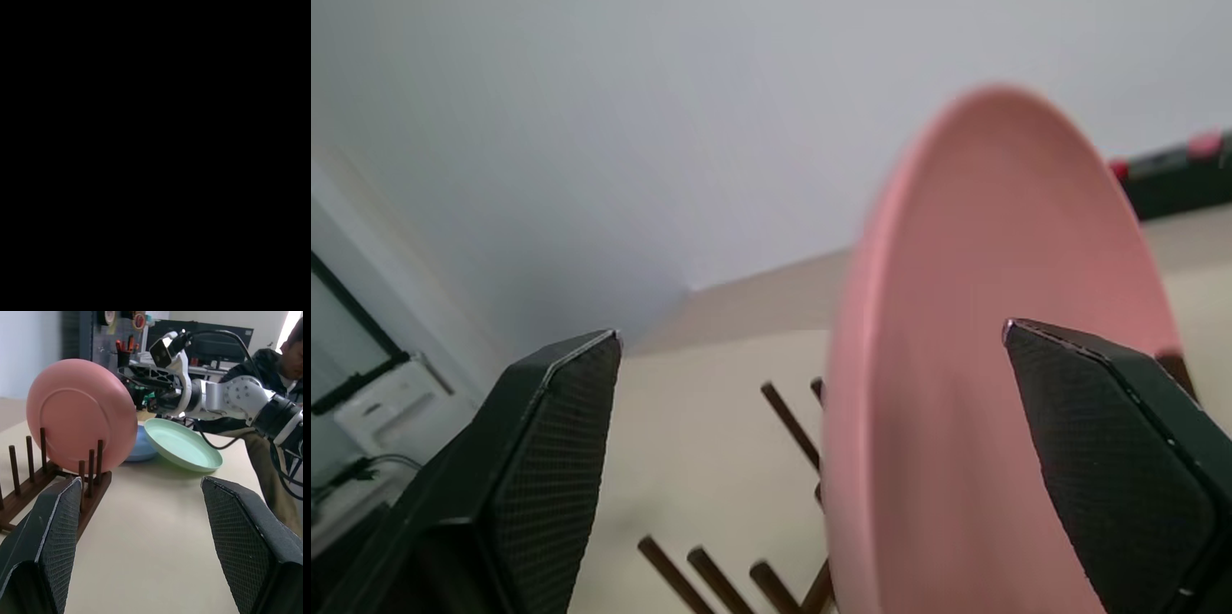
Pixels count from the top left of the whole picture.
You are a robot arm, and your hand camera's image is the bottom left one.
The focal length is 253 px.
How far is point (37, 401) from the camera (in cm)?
37.8
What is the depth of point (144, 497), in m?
0.418
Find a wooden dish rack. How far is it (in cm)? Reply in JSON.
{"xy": [30, 495], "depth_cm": 37.6}
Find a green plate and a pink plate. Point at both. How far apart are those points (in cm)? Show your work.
Green plate: pixel (182, 443), depth ≈ 62.8 cm
Pink plate: pixel (79, 415), depth ≈ 37.0 cm
Gap across the image ≈ 21.6 cm
Depth gap = 62.8 − 37.0 = 25.8 cm
Distance = √(gap across the image² + depth gap²) = √(21.6² + 25.8²) = 33.6 cm
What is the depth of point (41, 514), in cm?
7.1
